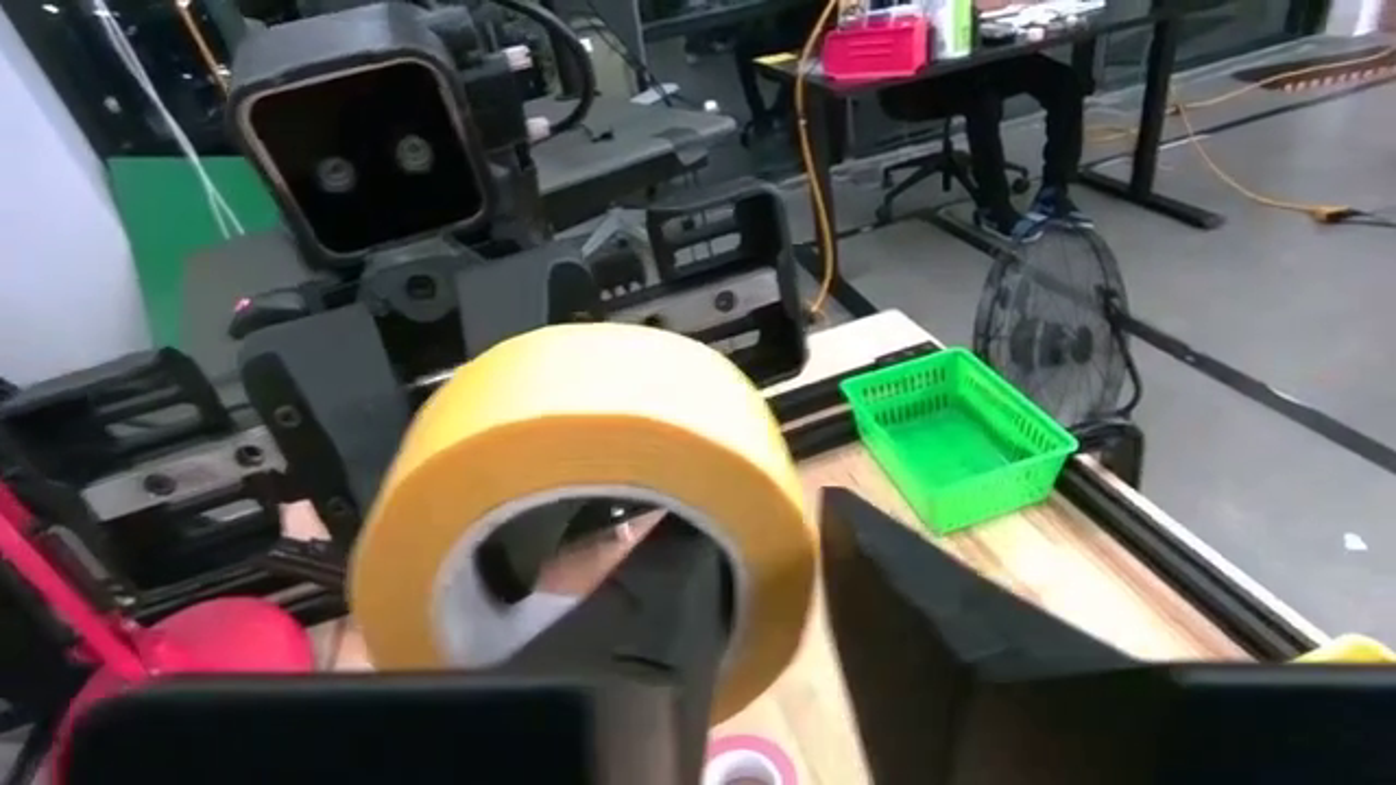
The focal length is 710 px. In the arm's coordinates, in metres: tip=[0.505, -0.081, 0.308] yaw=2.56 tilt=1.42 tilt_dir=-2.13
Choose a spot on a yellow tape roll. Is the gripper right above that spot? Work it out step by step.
Yellow tape roll: pixel (598, 411)
Spot straight below the gripper: (779, 513)
Error right in the image: about -0.017 m
Error up in the image: about -0.017 m (measured in the arm's xy plane; from this camera angle, the point appears above the landing spot)
Image right, in the arm's axes = (cos(yaw), sin(yaw)) = (cos(2.56), sin(2.56)) = (-0.836, 0.549)
Image up, in the arm's axes = (-sin(yaw), cos(yaw)) = (-0.549, -0.836)
Move = error right * image right + error up * image up = -0.017 * (-0.836, 0.549) + (-0.017) * (-0.549, -0.836) = (0.024, 0.005) m
Target = tip + move = (0.505, -0.081) + (0.024, 0.005) = (0.529, -0.076) m
Distance to move = sqrt(0.024^2 + 0.005^2) = 0.025 m
Lined up (within 0.02 m)? 0.025 >= 0.02, so no
